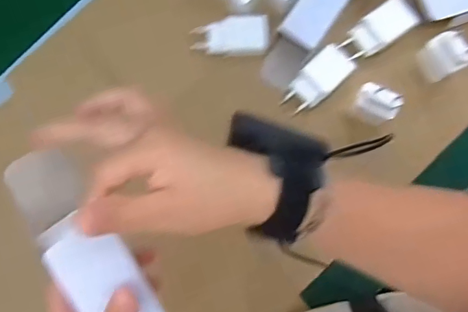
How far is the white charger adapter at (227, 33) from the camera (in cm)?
50.3
